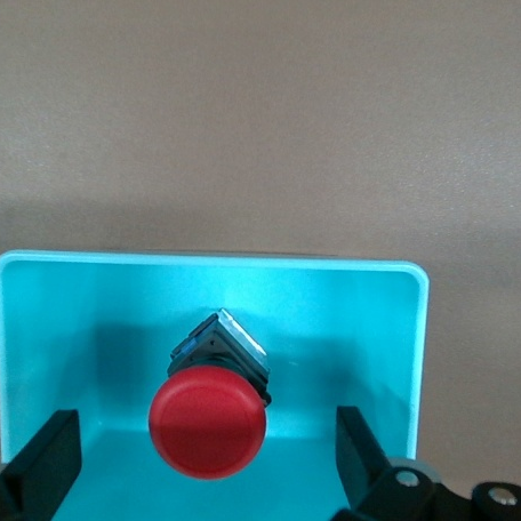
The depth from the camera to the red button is 0.142 m.
